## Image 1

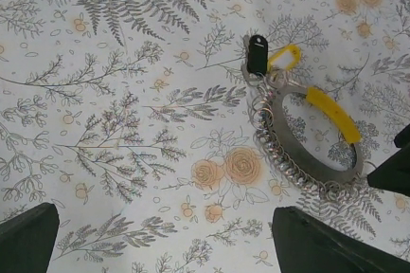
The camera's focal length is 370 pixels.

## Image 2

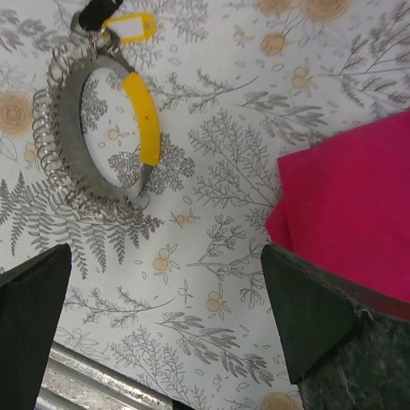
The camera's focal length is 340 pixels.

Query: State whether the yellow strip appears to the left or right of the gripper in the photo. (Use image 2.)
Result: left
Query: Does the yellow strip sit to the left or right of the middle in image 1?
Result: right
